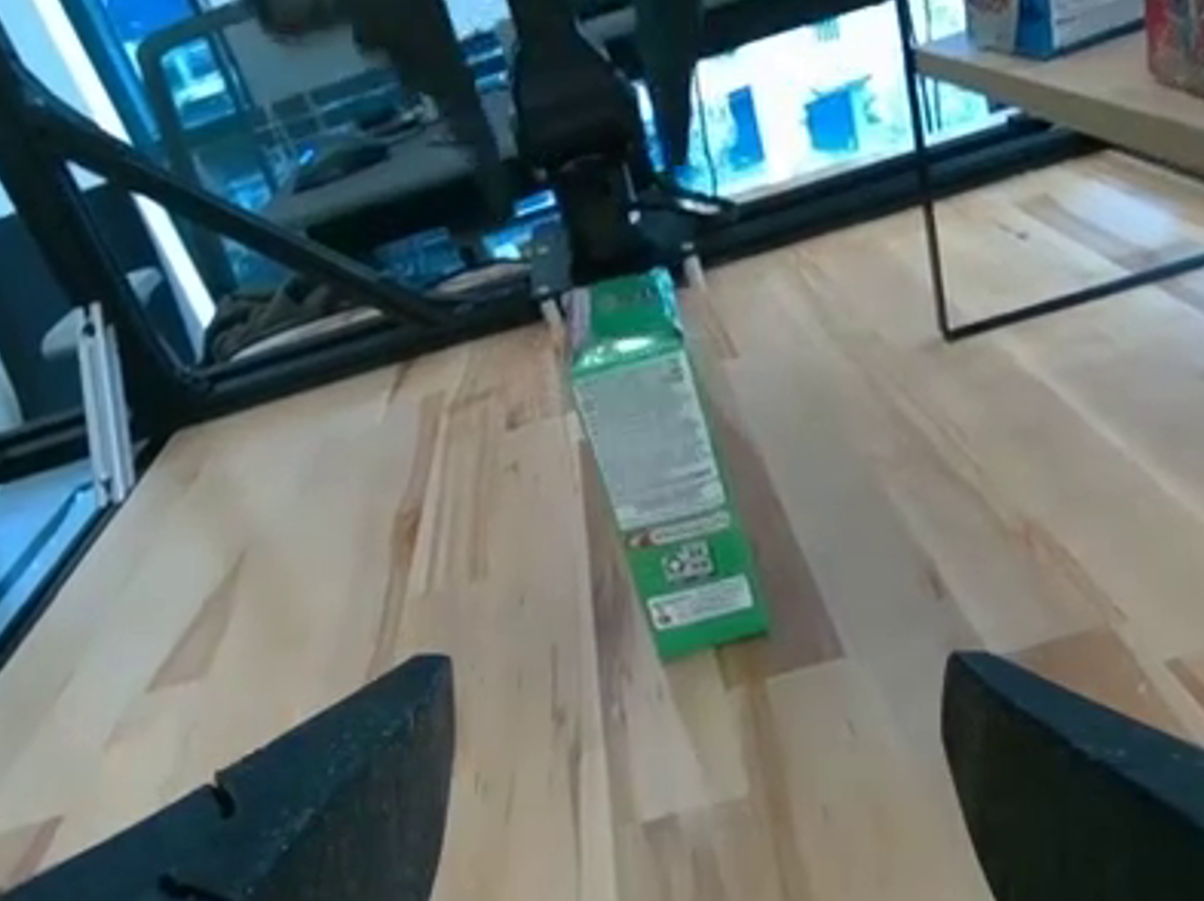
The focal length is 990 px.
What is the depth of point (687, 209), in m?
0.763
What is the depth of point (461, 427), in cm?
61.1
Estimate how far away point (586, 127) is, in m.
0.670
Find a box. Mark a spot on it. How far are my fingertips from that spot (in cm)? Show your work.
Where the fingertips would meet: at (712, 691), depth: about 10.9 cm
Box: at (635, 387), depth: about 30.7 cm
Ahead = object depth - fingertip depth = 30.7 - 10.9 = 19.8 cm
Right of the fingertips: about -0.4 cm
Down from the fingertips: about -6.0 cm
Straight-line distance = sqrt(ahead^2 + right^2 + down^2) = sqrt(19.8^2 + (-0.4)^2 + (-6.0)^2) = 20.7 cm
